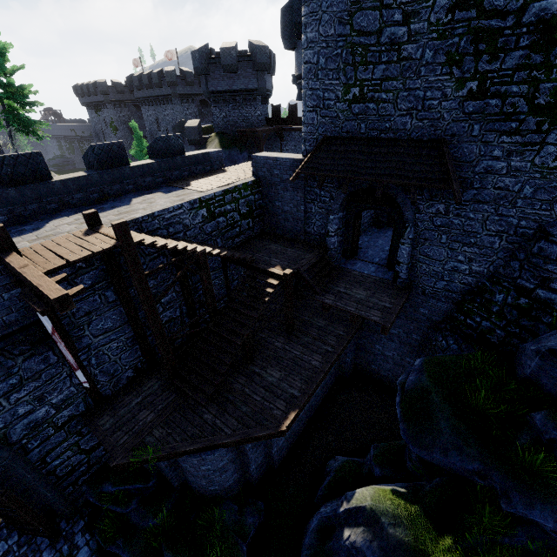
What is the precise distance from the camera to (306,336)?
1271 cm

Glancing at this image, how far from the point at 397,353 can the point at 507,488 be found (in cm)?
682

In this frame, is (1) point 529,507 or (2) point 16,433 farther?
(2) point 16,433

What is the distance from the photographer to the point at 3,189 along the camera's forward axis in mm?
9250

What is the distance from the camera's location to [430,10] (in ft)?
25.5

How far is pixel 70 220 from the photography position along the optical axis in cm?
950

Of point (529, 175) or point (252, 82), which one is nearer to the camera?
point (529, 175)

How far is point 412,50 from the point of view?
8.37 metres

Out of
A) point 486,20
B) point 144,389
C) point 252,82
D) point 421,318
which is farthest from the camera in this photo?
point 252,82

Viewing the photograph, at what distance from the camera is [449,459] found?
7848mm

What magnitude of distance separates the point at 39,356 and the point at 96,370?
1.89 metres

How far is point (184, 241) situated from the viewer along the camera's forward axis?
1038 cm

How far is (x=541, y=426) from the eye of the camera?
7117 millimetres

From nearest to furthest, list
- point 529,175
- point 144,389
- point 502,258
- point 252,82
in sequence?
point 529,175, point 502,258, point 144,389, point 252,82

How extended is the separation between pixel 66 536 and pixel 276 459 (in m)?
7.97

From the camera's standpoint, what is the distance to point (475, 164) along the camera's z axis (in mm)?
8703

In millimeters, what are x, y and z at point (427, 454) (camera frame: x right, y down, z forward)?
(4413, 5211, 8234)

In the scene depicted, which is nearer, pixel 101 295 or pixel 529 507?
pixel 529 507

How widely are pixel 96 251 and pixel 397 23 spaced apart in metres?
10.7

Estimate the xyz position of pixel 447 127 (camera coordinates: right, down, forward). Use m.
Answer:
(5.29, -4.71, 8.70)

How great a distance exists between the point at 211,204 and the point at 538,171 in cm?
1093

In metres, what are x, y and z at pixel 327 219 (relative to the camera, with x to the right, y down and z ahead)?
(2.25, -2.68, 12.73)

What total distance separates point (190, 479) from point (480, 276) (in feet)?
41.3
